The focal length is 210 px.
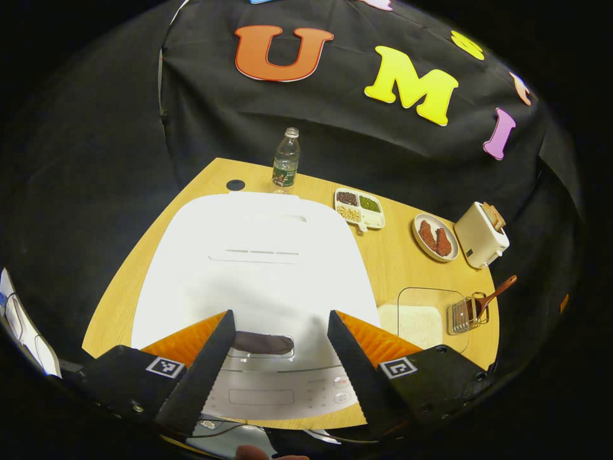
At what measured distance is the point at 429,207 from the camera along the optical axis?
2.448 feet

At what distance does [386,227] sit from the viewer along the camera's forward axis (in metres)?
0.534

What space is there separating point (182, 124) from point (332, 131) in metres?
0.551

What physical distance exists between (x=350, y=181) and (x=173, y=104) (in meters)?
0.759

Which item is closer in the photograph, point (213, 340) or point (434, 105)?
point (213, 340)

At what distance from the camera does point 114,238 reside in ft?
1.637

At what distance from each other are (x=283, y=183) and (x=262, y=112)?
32.4 centimetres

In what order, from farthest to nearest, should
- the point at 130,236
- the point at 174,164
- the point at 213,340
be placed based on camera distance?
the point at 174,164
the point at 130,236
the point at 213,340

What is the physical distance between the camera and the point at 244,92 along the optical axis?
49.5 centimetres

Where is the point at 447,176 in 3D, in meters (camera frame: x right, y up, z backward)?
(0.548, 0.232, -0.625)

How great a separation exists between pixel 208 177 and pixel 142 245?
0.987 feet

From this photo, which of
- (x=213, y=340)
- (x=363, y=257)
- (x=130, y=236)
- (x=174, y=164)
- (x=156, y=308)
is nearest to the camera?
(x=213, y=340)

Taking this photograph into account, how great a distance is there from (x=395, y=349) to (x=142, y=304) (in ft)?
0.654

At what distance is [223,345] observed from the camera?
110mm

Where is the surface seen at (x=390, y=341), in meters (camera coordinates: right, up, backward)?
(0.053, -0.076, -0.100)

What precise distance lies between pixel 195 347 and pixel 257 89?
2.367ft

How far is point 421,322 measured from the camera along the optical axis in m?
0.321

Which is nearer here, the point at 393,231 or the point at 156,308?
the point at 156,308

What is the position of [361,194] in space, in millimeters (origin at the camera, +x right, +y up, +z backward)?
(169, 123, -605)

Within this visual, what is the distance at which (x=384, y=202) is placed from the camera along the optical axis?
624mm

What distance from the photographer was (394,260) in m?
0.452

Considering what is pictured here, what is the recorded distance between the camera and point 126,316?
0.706 feet

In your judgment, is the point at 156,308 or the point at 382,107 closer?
the point at 156,308
